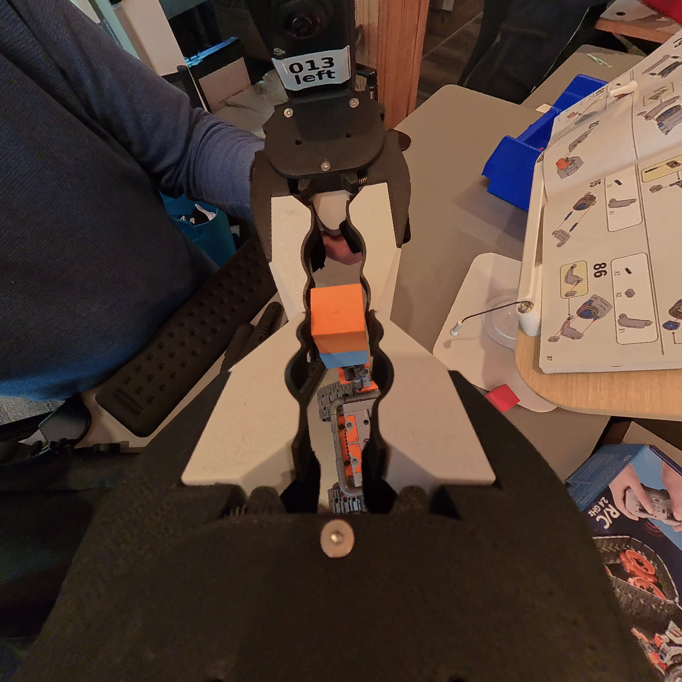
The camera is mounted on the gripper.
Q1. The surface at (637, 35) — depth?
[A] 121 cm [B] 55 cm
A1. A

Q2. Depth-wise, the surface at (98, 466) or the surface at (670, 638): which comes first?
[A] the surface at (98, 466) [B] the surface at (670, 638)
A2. B

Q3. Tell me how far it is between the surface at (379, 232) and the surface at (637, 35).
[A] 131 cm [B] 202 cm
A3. B

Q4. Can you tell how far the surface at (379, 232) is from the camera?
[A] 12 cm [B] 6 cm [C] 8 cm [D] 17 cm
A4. D

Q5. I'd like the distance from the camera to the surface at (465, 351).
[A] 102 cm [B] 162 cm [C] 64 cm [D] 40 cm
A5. D

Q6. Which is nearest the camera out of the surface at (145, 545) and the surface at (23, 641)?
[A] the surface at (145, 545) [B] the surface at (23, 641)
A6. A

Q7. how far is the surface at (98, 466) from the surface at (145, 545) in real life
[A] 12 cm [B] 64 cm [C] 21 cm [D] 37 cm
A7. D

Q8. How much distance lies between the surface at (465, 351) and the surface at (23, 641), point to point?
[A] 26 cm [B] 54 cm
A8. B

